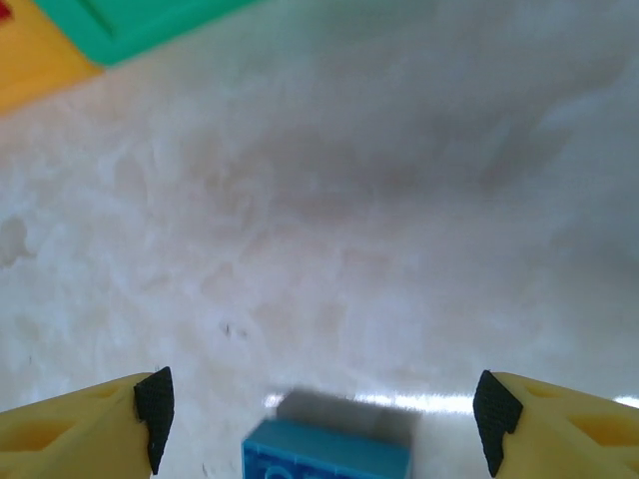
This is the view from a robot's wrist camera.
Input: What's farther from the viewpoint: pixel <10, 179> or pixel <45, 23>?
Output: Pixel <10, 179>
Input: which is nearer, pixel <392, 220> or pixel <289, 376>
Output: Pixel <392, 220>
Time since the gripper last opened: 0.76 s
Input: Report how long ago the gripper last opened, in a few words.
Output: 0.76 s ago
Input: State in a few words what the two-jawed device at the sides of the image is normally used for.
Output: Gripping and picking up objects
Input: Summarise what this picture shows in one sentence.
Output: Two yellow gripper fingers with black tips are held over a pale mottled surface, with a blue block between them at the bottom and green and orange objects in the top left corner.
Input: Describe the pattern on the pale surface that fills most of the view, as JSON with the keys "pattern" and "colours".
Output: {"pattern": "mottled, with irregular blotches", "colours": ["off-white", "beige", "grey"]}
